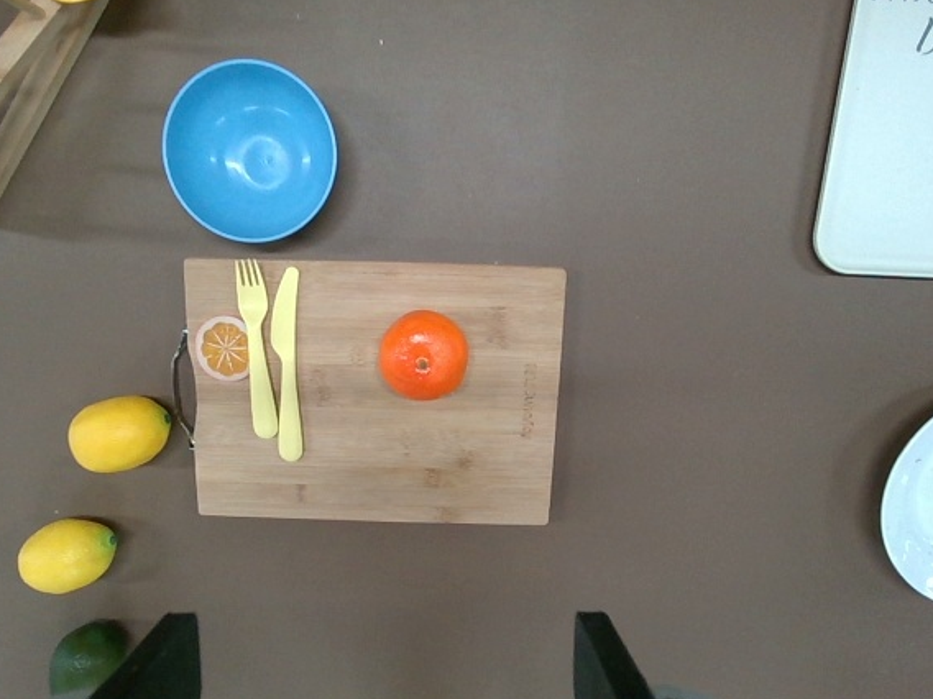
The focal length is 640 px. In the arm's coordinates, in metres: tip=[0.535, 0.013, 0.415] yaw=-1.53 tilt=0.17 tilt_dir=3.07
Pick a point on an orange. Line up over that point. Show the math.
Orange: at (426, 345)
Spot straight below the gripper: (423, 353)
Error right in the image ≈ 0.002 m
Error up in the image ≈ 0.006 m
Image right, in the arm's axes = (cos(yaw), sin(yaw)) = (cos(-1.53), sin(-1.53)) = (0.041, -0.999)
Image up, in the arm's axes = (-sin(yaw), cos(yaw)) = (0.999, 0.041)
Move = error right × image right + error up × image up = 0.002 × (0.041, -0.999) + 0.006 × (0.999, 0.041) = (0.006, -0.002) m
New position = tip + move = (0.535, 0.013) + (0.006, -0.002) = (0.541, 0.011) m
Distance to move = √(0.006² + (-0.002)²) = 0.006 m
Lined up already (within 0.02 m)? 0.006 < 0.02, so yes
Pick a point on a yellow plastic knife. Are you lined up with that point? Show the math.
Yellow plastic knife: at (283, 320)
Spot straight below the gripper: (423, 353)
Error right in the image ≈ -0.122 m
Error up in the image ≈ 0.020 m
Image right, in the arm's axes = (cos(yaw), sin(yaw)) = (cos(-1.53), sin(-1.53)) = (0.041, -0.999)
Image up, in the arm's axes = (-sin(yaw), cos(yaw)) = (0.999, 0.041)
Move = error right × image right + error up × image up = -0.122 × (0.041, -0.999) + 0.020 × (0.999, 0.041) = (0.015, 0.123) m
New position = tip + move = (0.535, 0.013) + (0.015, 0.123) = (0.550, 0.136) m
Distance to move = √(0.015² + 0.123²) = 0.124 m
Lined up (within 0.02 m)? 0.124 ≥ 0.02, so no
